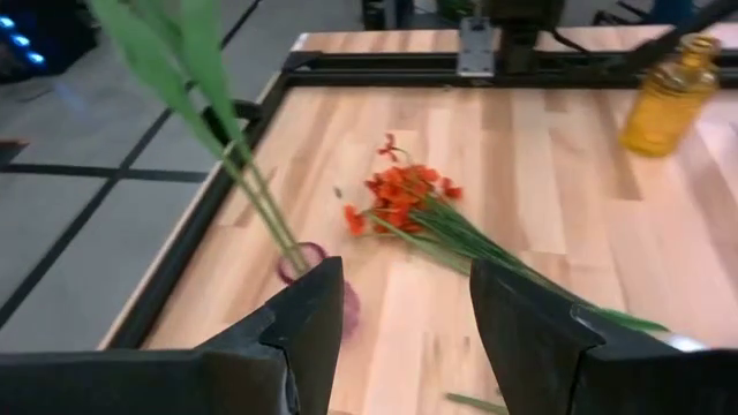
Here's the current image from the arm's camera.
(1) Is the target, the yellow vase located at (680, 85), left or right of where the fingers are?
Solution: right
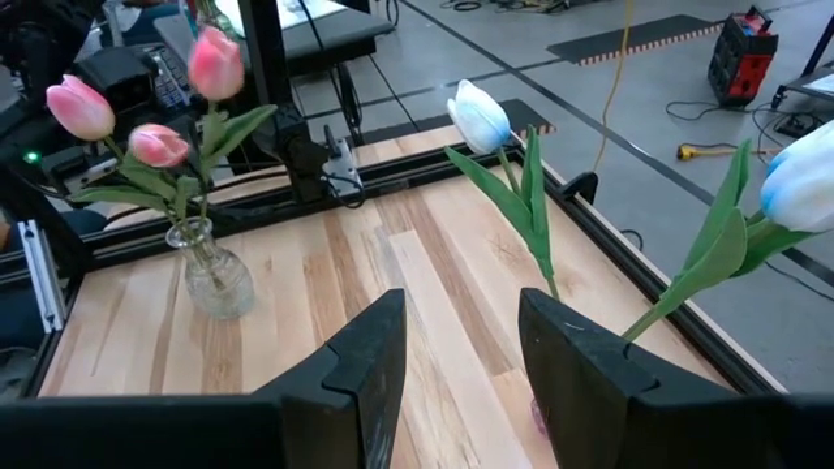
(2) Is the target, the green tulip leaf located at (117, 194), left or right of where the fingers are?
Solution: left
